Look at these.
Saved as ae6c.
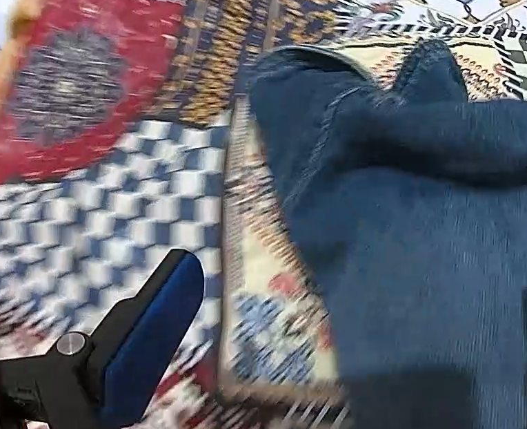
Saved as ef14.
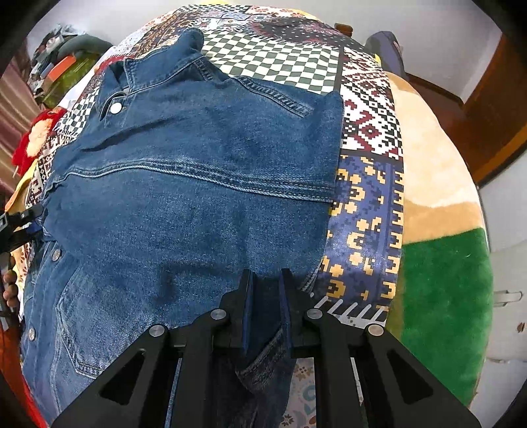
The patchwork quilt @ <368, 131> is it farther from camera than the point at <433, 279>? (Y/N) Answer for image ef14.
Y
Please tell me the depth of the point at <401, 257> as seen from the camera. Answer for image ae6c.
The distance from the camera to the point at <401, 257> is 149mm.
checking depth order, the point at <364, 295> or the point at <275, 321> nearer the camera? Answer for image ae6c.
Between the point at <275, 321> and the point at <364, 295>, the nearer to the camera turns out to be the point at <364, 295>.
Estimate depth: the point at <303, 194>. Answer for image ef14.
The point at <303, 194> lies at roughly 142mm from the camera.
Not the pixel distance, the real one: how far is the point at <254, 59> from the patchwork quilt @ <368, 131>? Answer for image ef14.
The distance of the point at <254, 59> from the patchwork quilt @ <368, 131> is about 194mm.
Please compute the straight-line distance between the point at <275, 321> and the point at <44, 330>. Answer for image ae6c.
As the crow flies, the point at <275, 321> to the point at <44, 330> is 146mm.
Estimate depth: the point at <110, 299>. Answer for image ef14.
The z-distance from the camera to the point at <110, 299> is 116mm.
